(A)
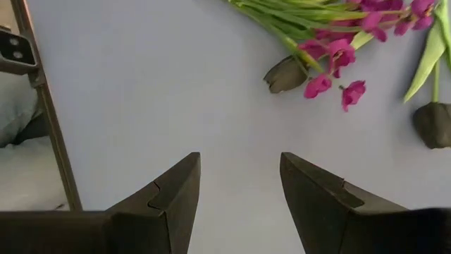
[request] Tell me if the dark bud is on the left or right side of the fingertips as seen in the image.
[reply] right
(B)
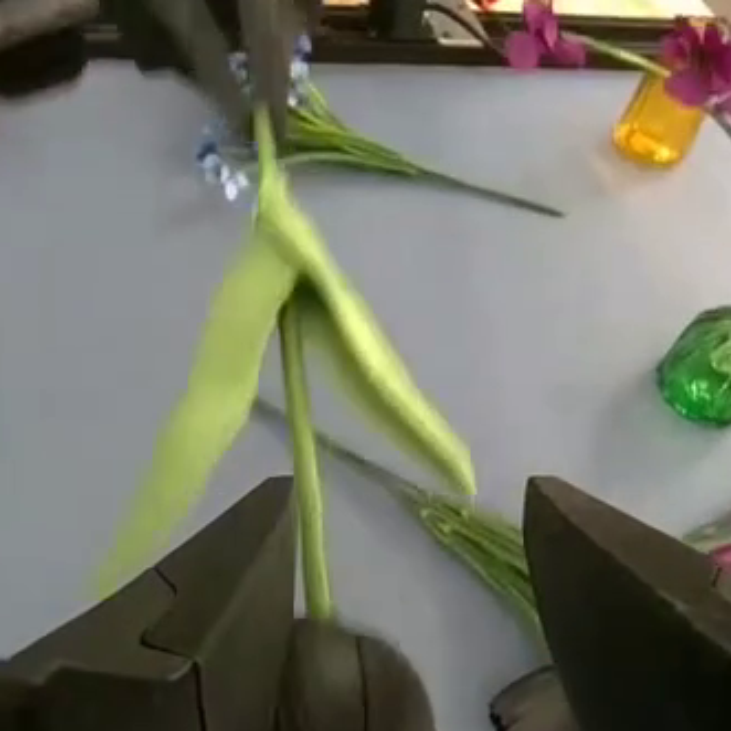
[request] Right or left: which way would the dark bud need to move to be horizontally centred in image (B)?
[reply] left
